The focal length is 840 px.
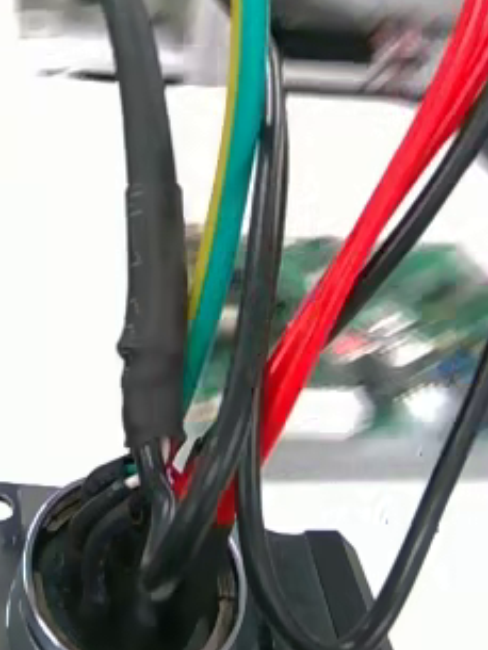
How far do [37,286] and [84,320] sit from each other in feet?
0.169

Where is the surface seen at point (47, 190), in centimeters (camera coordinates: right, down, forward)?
(-18.0, -12.3, 75.2)

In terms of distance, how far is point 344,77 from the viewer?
281.7 centimetres

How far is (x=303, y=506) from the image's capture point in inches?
13.84

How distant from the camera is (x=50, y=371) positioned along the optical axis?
1.815 ft

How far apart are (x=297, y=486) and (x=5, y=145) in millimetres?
583

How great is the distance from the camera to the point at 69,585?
101mm

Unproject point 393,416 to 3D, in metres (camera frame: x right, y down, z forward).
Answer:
(0.057, 0.034, 0.348)

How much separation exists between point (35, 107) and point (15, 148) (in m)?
0.115

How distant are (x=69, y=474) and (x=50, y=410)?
0.054 metres

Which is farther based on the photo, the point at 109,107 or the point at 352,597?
the point at 109,107

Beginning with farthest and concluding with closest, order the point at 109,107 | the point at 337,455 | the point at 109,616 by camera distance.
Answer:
1. the point at 109,107
2. the point at 337,455
3. the point at 109,616

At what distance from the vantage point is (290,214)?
0.800 m

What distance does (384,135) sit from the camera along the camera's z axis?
3.363 ft

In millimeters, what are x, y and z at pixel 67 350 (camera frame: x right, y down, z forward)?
(-121, 17, 573)

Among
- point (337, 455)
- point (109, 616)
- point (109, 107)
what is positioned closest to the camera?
point (109, 616)

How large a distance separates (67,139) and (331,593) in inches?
31.53

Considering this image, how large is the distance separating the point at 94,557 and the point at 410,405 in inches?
10.22

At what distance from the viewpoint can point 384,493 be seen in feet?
1.170

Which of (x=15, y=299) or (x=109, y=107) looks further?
(x=109, y=107)

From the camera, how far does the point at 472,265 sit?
464 mm

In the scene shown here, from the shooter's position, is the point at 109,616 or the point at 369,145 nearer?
the point at 109,616

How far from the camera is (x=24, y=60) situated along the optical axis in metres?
2.527
